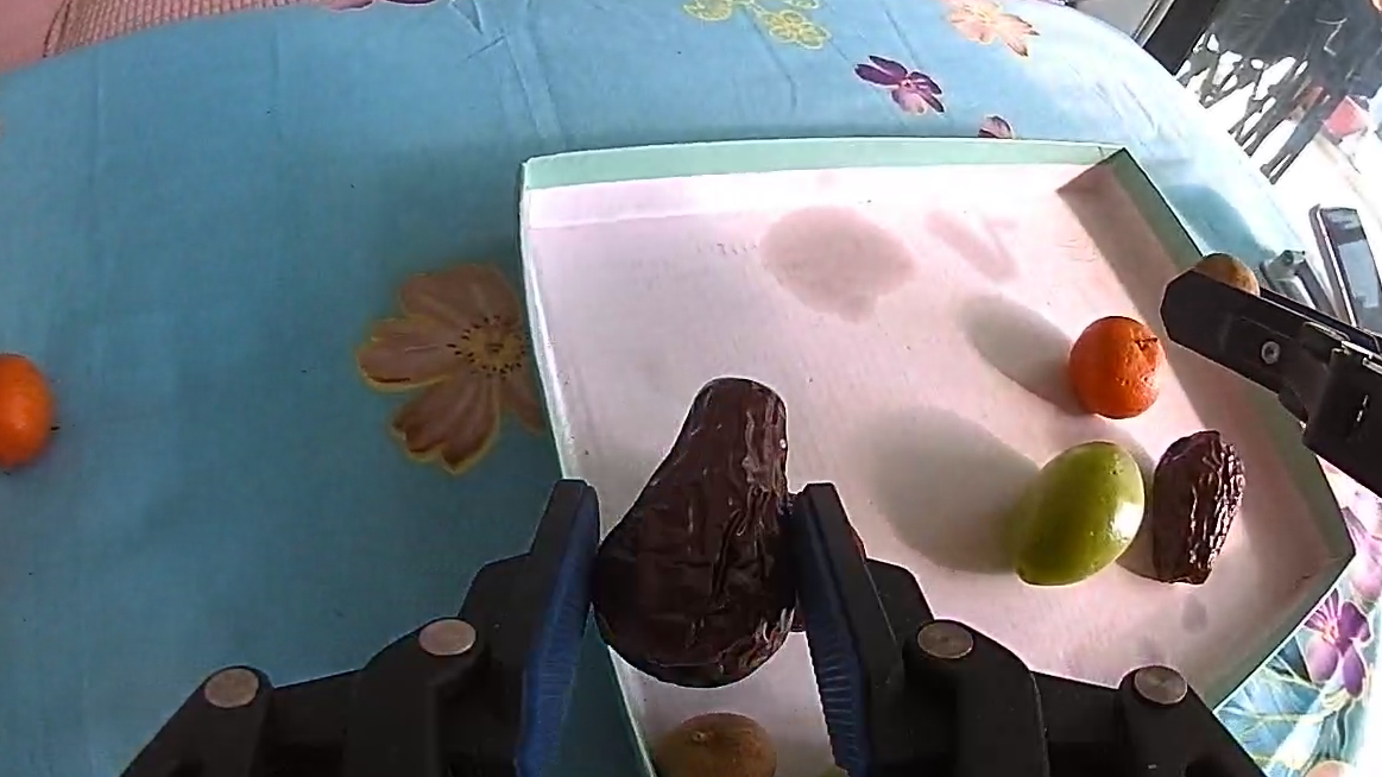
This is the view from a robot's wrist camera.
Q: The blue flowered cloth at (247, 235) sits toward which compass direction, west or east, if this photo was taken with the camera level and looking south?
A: east
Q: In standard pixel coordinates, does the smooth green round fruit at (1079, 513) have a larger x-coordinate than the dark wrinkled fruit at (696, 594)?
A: yes
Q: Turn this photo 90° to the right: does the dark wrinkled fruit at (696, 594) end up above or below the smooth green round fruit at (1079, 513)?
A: above
